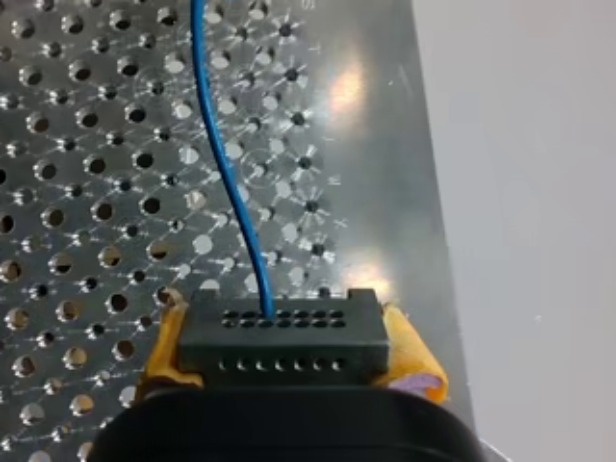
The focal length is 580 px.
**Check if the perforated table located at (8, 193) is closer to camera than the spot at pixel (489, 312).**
yes

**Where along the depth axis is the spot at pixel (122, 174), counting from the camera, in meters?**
0.24 m

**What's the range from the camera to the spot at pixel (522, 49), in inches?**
11 in

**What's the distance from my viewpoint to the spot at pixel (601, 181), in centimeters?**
30 cm

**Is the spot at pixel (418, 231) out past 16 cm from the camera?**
yes

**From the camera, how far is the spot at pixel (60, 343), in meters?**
0.24 m

